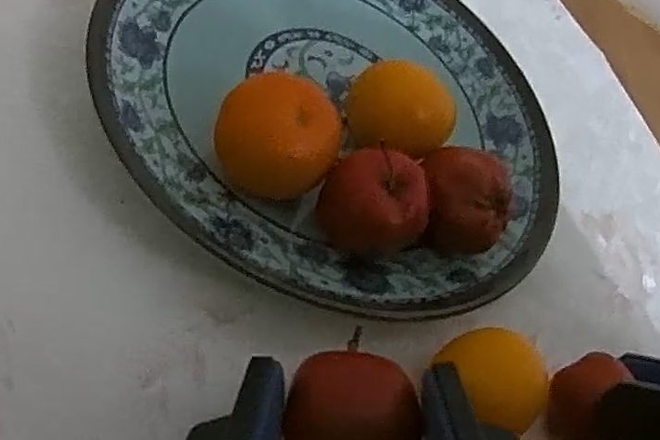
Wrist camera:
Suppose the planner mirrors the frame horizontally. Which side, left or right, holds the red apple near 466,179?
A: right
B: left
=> B
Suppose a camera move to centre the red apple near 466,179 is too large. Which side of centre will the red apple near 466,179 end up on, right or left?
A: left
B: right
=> A
